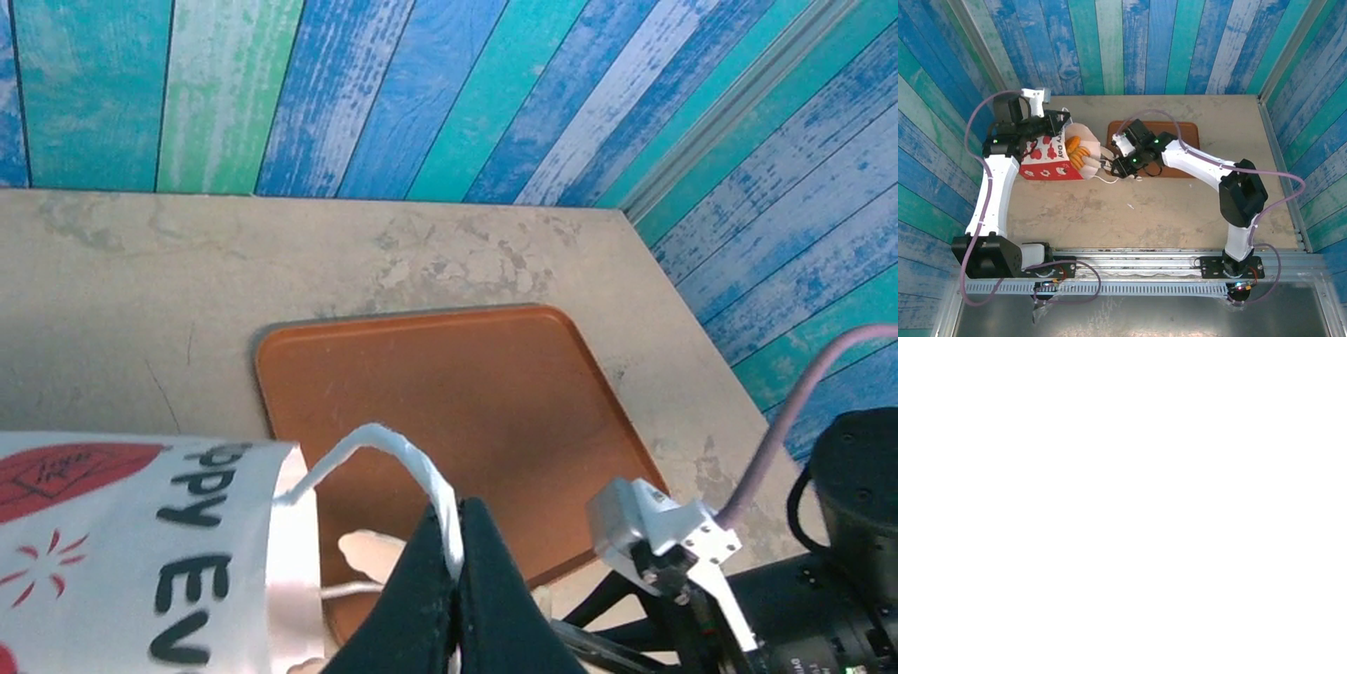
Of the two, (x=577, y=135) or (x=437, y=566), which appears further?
(x=577, y=135)

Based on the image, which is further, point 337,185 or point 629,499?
point 337,185

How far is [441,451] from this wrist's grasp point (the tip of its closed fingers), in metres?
0.391

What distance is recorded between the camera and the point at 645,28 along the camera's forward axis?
62.1 centimetres

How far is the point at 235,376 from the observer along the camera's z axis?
1.417ft

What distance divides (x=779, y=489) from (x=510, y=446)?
1.363ft

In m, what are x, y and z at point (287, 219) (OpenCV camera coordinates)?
(-0.165, -0.118, 0.550)

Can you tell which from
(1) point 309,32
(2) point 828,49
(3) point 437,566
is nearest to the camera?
(3) point 437,566

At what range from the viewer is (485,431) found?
0.516m

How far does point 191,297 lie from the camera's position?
0.453m

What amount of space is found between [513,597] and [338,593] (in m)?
0.345

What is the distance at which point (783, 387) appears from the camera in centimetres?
80.2

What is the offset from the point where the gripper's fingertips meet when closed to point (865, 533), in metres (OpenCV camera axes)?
(0.157, 0.042, 0.111)

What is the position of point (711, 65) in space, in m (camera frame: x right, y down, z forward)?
(0.349, -0.366, 0.730)

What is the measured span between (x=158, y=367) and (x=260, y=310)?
0.098m

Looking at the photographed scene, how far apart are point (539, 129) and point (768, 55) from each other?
355mm

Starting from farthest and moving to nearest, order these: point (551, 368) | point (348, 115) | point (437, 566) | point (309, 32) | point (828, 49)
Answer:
point (828, 49) → point (551, 368) → point (348, 115) → point (309, 32) → point (437, 566)

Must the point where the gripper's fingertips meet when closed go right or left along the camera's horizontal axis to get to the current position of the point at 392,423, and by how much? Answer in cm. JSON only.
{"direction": "left", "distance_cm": 5.2}

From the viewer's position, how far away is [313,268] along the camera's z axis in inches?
20.93

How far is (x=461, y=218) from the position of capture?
2.260 ft

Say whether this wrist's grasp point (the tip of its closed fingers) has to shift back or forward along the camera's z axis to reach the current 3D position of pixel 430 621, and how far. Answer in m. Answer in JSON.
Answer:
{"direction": "back", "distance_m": 0.038}

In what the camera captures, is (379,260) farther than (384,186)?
No

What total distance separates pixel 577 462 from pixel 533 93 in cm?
41.8

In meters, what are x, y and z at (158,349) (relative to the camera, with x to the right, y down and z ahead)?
(-0.223, 0.010, 0.415)

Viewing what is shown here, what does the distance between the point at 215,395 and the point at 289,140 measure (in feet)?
0.885

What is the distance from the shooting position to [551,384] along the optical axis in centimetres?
59.4

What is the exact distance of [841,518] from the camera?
0.700 feet
